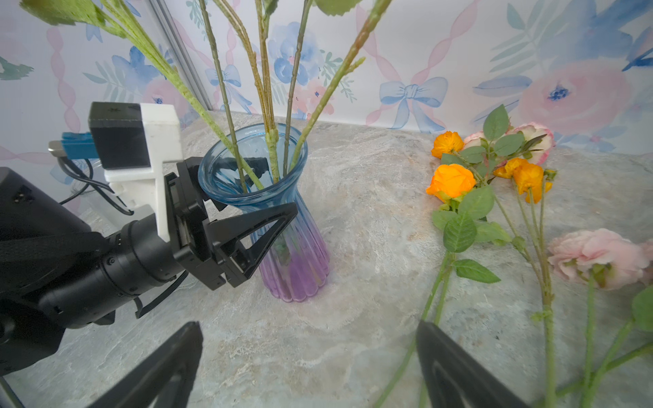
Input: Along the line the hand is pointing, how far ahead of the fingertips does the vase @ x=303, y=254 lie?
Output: Estimated 16.9 cm.
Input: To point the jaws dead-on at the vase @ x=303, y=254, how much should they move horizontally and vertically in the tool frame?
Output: Go 0.4 cm left and 9.6 cm down.
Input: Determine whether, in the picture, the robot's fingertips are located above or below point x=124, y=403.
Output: The robot's fingertips appear above point x=124, y=403 in the picture.
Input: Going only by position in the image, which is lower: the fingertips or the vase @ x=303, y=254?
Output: The fingertips are lower in the image.
